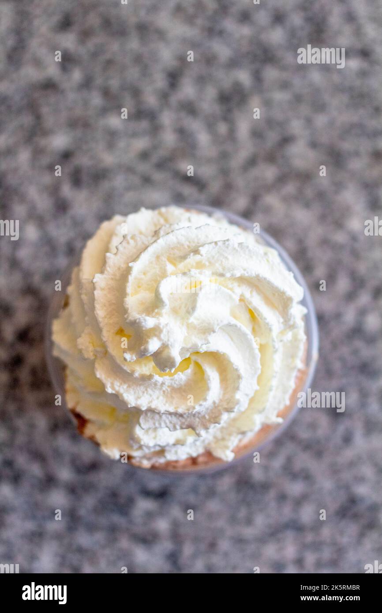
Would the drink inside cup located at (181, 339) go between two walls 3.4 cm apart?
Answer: no
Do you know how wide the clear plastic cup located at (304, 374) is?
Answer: 9.7 cm
